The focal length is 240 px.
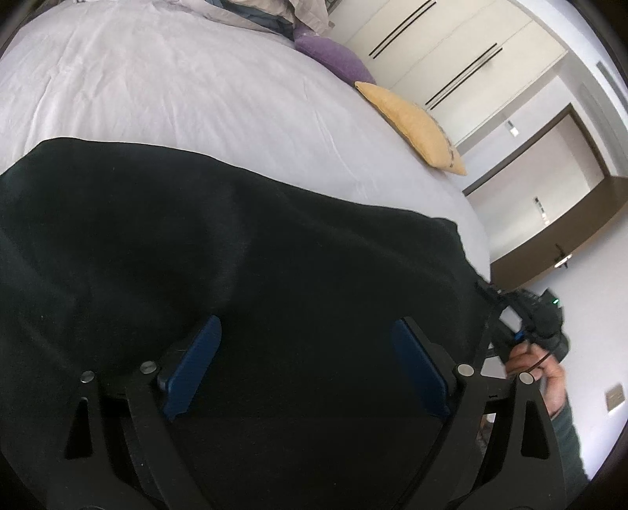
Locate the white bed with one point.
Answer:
(196,90)

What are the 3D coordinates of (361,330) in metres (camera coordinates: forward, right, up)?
(0.159, 0.037, -0.052)

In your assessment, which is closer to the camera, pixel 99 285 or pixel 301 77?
pixel 99 285

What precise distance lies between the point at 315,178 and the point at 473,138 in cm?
215.6

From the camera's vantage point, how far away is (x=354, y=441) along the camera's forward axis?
11.0 cm

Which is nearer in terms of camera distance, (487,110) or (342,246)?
(342,246)

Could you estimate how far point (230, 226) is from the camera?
0.461 ft

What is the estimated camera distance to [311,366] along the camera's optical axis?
0.428 feet

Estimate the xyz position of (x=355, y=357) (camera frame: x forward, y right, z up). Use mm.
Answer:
(146, 31, -67)

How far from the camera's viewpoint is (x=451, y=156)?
62.5cm

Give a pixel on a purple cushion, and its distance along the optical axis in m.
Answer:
(334, 63), 0.677 m

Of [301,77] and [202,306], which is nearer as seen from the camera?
[202,306]

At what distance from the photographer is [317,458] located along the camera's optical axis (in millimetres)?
96

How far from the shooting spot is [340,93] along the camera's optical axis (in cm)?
54.4

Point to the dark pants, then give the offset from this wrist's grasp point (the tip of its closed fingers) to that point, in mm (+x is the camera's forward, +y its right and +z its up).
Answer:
(243,251), offset (10, -37, 37)

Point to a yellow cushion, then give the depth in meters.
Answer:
(412,122), 0.633 meters

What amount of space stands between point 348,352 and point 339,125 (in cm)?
39.6

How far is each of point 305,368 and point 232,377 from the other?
0.042 m

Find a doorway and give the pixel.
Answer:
(550,177)

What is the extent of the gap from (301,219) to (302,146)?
0.159 metres

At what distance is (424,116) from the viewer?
0.632m

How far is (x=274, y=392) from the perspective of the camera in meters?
0.112
